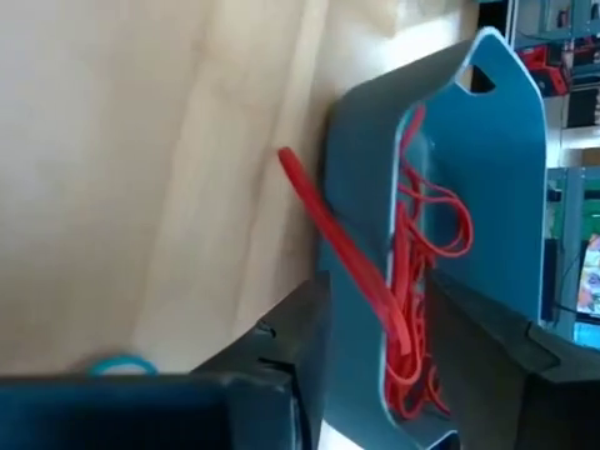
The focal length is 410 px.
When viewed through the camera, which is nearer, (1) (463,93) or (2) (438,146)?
(1) (463,93)

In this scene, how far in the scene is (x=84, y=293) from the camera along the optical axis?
0.334 feet

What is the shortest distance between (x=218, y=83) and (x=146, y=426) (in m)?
0.107

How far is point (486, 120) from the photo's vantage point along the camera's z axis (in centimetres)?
18.6

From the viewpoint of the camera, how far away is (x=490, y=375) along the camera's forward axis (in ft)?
0.218

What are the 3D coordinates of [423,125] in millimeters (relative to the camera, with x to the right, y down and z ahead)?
(61, -49, 195)

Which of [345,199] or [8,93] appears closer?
[8,93]

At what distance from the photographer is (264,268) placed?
0.141 meters

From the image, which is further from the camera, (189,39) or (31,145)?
(189,39)

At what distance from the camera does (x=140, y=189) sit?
11.0 cm

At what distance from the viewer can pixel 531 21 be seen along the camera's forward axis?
279.2 centimetres

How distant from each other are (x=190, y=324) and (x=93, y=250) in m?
0.035

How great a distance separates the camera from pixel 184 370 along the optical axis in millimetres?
122

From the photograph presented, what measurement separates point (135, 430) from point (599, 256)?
3.020 metres

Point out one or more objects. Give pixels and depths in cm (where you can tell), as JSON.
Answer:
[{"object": "slate blue basket", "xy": [484, 188], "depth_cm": 20.4}, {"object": "red band", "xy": [341, 244]}]

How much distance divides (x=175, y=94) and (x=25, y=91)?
35mm

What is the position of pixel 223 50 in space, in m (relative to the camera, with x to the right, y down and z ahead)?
(-0.023, -0.053, 0.125)

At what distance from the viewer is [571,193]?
2401mm
